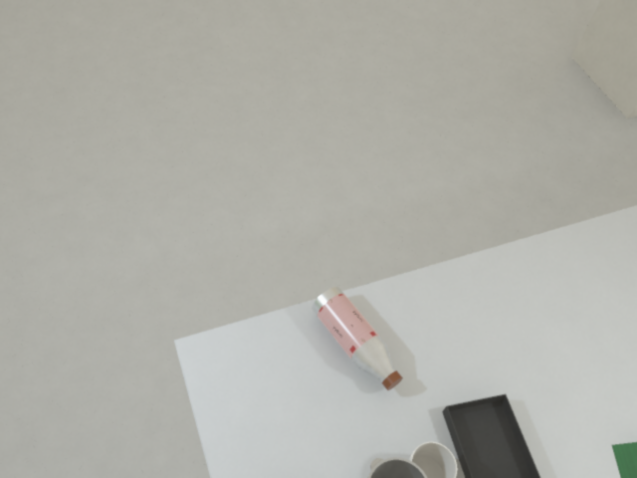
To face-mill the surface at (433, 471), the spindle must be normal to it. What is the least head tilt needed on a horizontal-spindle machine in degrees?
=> 90°
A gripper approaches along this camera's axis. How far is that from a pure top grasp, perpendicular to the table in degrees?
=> 36°
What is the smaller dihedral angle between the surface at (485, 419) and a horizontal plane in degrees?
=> 0°
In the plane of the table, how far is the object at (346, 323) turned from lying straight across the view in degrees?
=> 54°
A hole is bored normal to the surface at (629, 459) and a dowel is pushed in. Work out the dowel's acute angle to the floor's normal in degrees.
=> 29°
